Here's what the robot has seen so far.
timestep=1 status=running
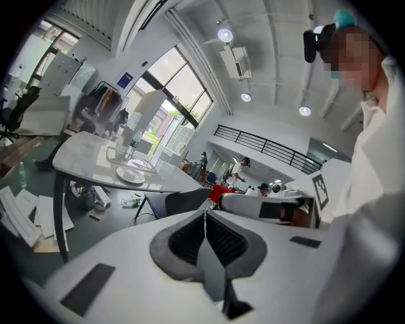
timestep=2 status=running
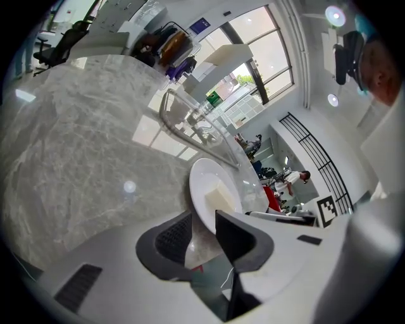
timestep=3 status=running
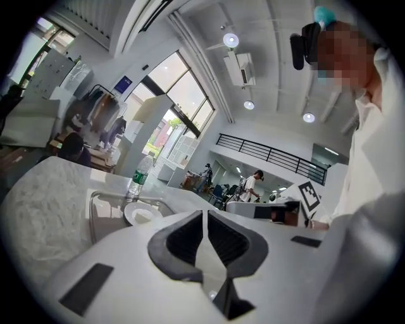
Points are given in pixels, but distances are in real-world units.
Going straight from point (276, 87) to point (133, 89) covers 5.78 m.
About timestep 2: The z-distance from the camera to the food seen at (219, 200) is 0.13 m.
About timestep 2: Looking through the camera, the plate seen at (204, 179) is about 0.15 m away.
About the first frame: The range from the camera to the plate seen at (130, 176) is 0.39 m.
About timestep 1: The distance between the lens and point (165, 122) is 4.12 m.
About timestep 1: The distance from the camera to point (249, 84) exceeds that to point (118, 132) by 1.81 m.
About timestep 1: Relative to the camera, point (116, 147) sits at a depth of 0.61 m.
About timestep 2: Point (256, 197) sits 0.42 m from the camera.
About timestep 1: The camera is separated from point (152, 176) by 0.58 m.
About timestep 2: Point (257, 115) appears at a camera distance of 2.52 m.
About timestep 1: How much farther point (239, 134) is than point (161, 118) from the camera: 1.23 m.
